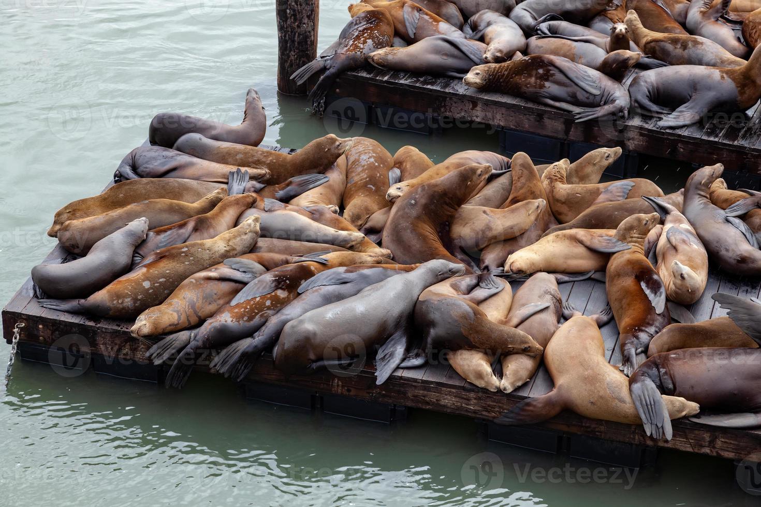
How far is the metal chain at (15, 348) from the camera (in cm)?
979.7
